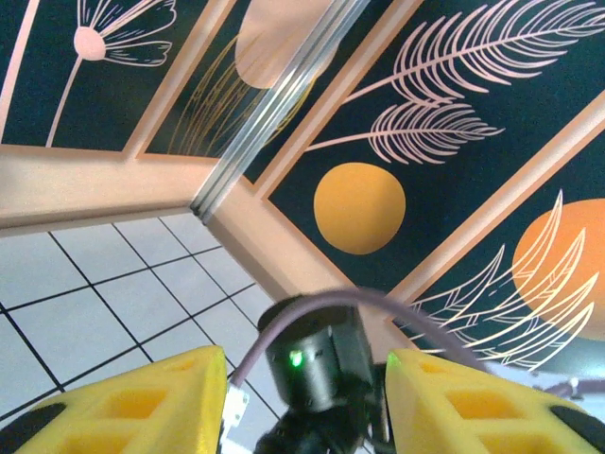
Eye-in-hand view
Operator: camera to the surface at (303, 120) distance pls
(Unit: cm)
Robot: 73.5 cm
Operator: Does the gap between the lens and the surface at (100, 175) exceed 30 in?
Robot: no
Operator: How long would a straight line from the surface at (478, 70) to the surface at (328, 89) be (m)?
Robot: 0.259 m
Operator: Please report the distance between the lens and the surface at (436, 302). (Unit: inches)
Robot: 27.1 in
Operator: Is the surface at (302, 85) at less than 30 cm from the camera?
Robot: no
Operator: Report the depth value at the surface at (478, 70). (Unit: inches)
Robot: 24.0 in
